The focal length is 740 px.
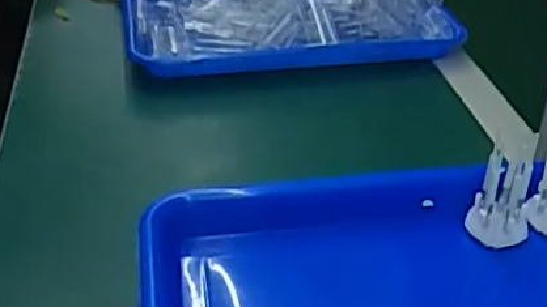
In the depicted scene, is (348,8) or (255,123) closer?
(255,123)

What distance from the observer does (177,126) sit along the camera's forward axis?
67.0 centimetres

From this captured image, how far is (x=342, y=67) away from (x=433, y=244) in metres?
0.300

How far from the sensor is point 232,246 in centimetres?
46.5

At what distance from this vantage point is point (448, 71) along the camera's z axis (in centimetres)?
75.7

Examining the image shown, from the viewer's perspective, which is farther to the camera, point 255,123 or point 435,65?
point 435,65

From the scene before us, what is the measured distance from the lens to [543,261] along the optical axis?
468 mm

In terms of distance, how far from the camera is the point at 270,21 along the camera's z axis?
76.8 centimetres

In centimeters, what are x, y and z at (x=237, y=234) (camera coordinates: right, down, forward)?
(-2.2, 5.1, 46.1)

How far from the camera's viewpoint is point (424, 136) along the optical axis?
2.255 ft

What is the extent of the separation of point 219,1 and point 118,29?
0.109 metres

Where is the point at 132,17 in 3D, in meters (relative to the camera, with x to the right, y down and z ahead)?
(-0.143, -0.140, 0.784)

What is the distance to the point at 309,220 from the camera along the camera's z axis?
0.476 m

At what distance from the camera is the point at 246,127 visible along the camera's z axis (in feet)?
2.194

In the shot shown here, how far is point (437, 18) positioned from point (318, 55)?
0.505ft

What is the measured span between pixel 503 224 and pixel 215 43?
1.244 feet

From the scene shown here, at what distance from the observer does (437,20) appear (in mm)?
793

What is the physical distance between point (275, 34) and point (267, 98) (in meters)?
0.105

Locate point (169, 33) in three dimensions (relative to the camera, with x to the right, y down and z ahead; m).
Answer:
(-0.105, -0.123, 0.773)

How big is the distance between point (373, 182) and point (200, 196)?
0.358 feet
